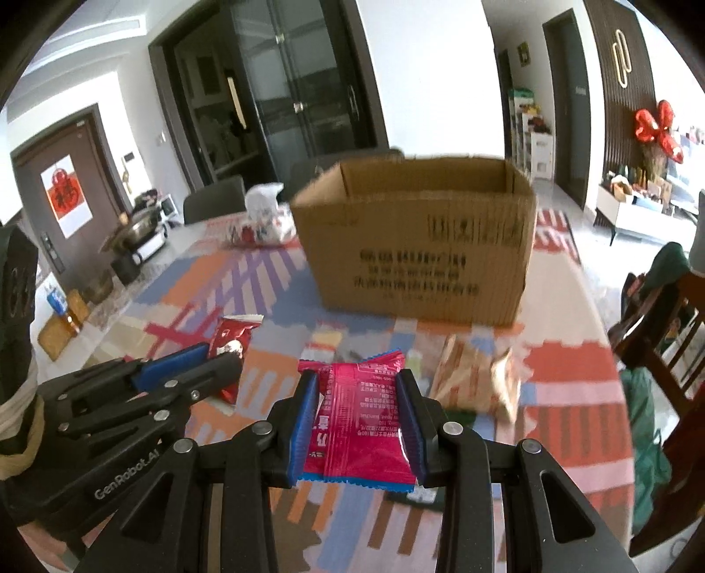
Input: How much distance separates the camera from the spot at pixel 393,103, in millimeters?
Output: 1053 millimetres.
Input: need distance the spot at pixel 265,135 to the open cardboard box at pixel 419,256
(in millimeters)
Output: 1698 millimetres.
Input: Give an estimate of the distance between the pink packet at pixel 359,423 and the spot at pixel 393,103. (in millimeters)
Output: 1405 millimetres.
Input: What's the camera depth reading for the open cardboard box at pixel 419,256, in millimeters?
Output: 241 millimetres.
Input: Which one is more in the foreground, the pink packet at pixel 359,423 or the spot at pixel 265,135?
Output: The pink packet at pixel 359,423.
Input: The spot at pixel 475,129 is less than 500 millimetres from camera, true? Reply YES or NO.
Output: NO.
